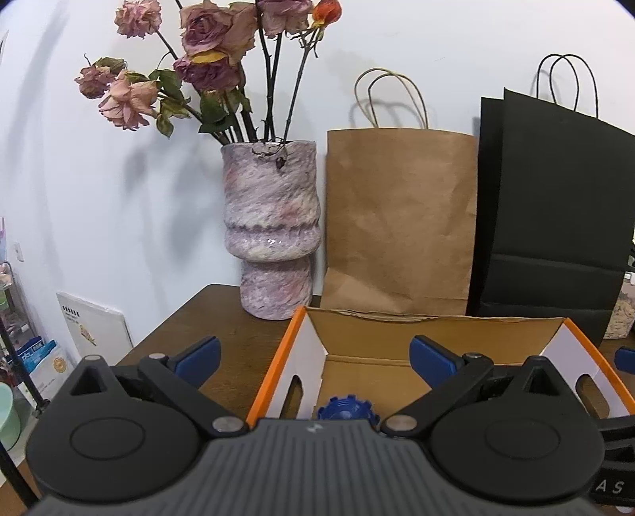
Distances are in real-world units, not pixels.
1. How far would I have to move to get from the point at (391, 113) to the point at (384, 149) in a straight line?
about 75 mm
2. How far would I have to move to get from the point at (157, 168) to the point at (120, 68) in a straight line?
about 228 mm
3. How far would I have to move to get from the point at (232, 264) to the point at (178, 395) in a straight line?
about 470 mm
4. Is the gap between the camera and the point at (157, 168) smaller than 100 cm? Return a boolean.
true
